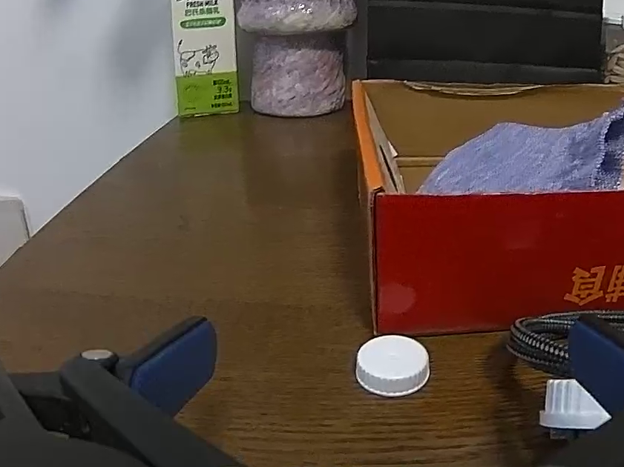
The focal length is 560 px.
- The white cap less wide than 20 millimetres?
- no
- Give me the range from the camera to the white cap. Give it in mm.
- 215 millimetres
